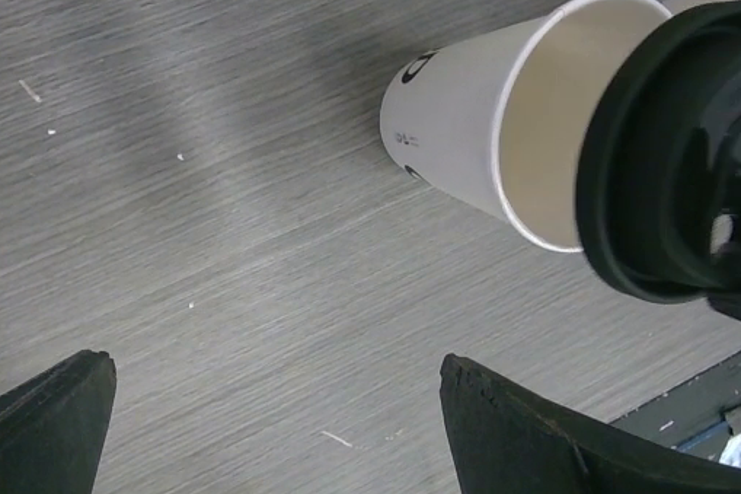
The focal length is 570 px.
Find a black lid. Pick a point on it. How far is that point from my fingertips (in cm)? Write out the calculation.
Where the fingertips would meet: pixel (275, 363), depth ≈ 14.9 cm
Black lid: pixel (667, 152), depth ≈ 14.8 cm
Ahead = object depth - fingertip depth = 14.8 - 14.9 = -0.1 cm
Right of the fingertips ≈ 10.3 cm
Down from the fingertips ≈ -5.5 cm
Distance = √(ahead² + right² + down²) = √((-0.1)² + 10.3² + (-5.5)²) = 11.7 cm
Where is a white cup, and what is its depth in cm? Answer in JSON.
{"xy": [485, 118], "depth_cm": 18.9}
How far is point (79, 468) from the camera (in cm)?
12.5
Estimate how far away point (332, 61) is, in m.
0.272
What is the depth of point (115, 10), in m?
0.238
